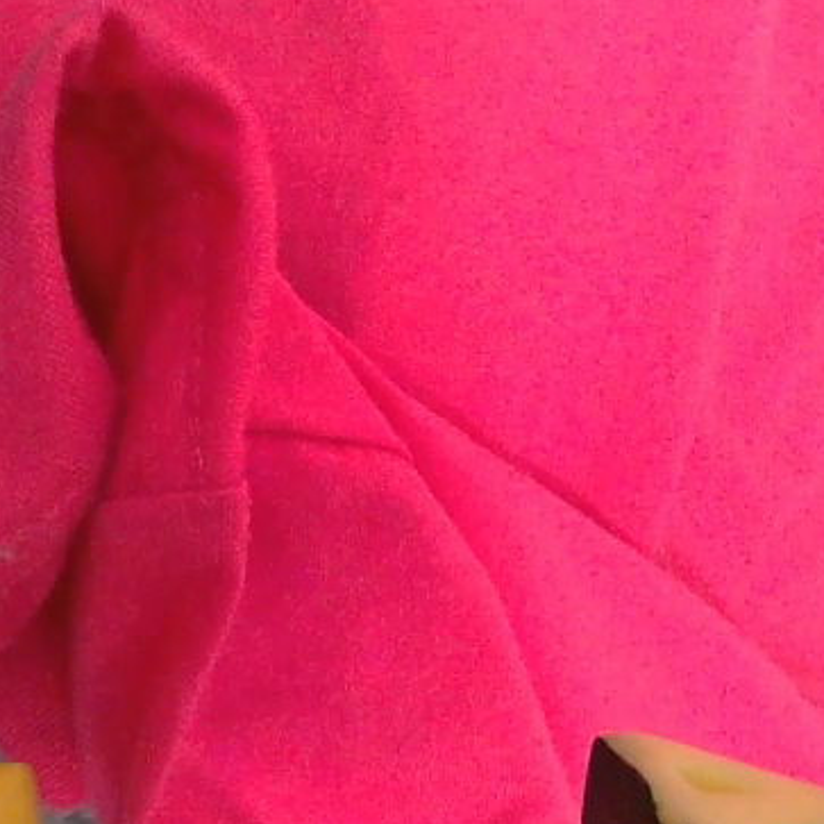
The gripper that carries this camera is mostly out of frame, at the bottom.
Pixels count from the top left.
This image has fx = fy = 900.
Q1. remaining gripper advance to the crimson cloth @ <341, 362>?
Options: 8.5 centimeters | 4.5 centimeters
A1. 4.5 centimeters

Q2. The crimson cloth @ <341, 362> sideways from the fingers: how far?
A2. Right 0.4 centimeters

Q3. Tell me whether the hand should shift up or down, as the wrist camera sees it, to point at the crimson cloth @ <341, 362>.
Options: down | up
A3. up

